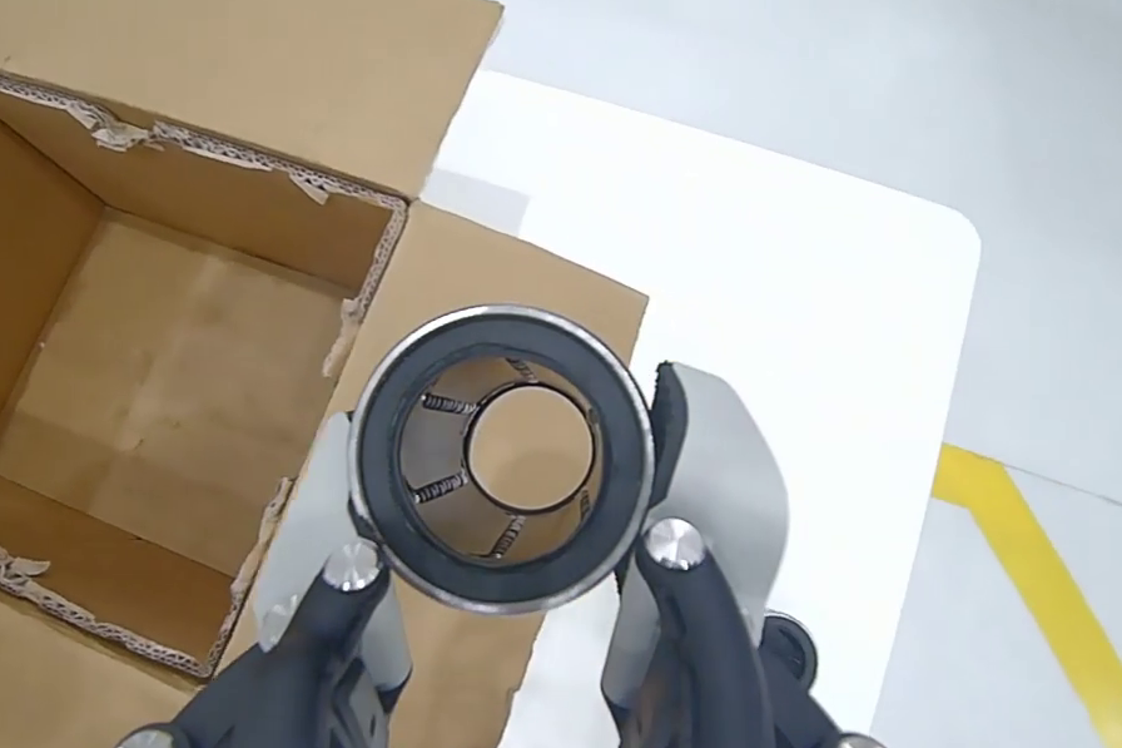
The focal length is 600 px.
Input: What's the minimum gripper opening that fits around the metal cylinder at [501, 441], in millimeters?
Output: 49 mm
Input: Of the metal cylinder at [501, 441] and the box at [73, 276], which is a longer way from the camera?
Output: The box
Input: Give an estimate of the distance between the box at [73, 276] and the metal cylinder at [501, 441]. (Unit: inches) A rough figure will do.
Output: 16 in
